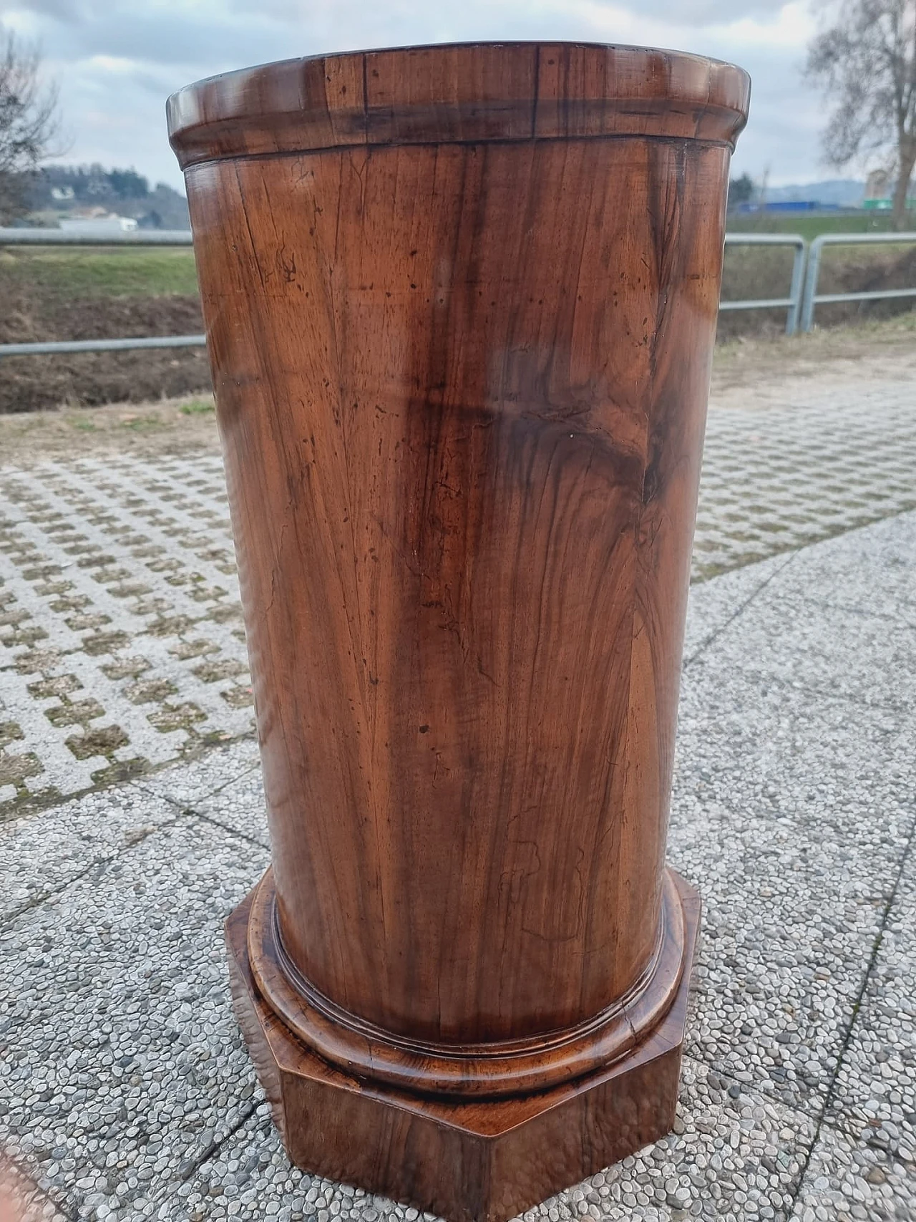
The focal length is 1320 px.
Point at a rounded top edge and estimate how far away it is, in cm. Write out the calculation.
Position in the image: (459, 100)
Edges: (166, 110), (748, 86)
Apparent size = sqrt((748 - 166)^2 + (110 - 86)^2) = 582 px
Actual size: about 39.0 cm
Distance from the camera = focal length * actual size / apparent size = 1320 * 39.0 / 582 = 88.5 cm
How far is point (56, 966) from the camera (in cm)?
131.1
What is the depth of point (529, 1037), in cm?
109.1
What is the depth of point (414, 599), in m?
0.97
